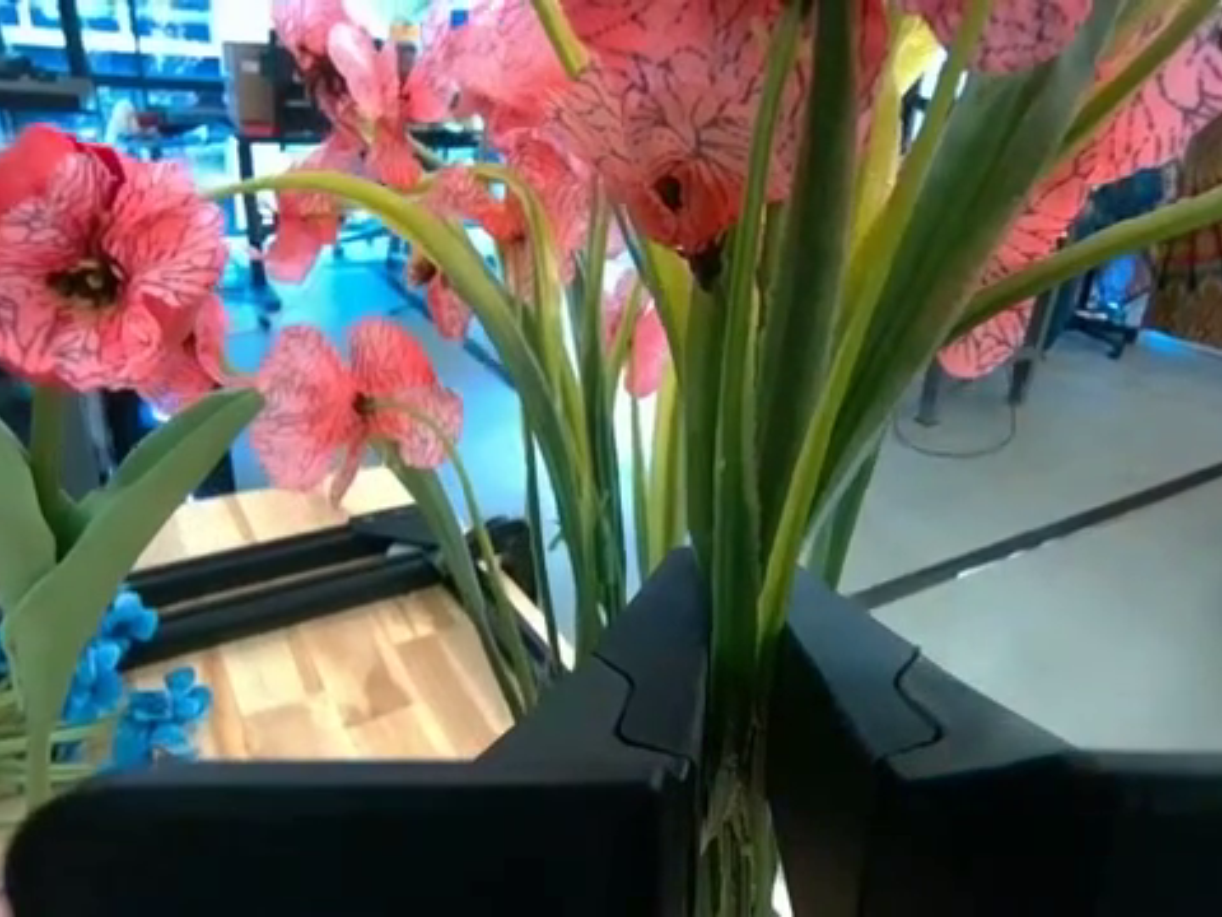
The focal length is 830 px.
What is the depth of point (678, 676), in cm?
7.1
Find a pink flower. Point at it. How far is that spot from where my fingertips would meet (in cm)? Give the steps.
Where the fingertips would meet: pixel (743, 590), depth ≈ 10.9 cm
Pink flower: pixel (87, 227), depth ≈ 12.1 cm
Ahead = object depth - fingertip depth = 12.1 - 10.9 = 1.2 cm
Right of the fingertips ≈ -9.6 cm
Down from the fingertips ≈ -5.1 cm
Total distance = √(ahead² + right² + down²) = √(1.2² + (-9.6)² + (-5.1)²) = 10.9 cm
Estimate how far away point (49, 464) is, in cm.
15.1
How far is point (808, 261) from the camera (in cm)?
8.2
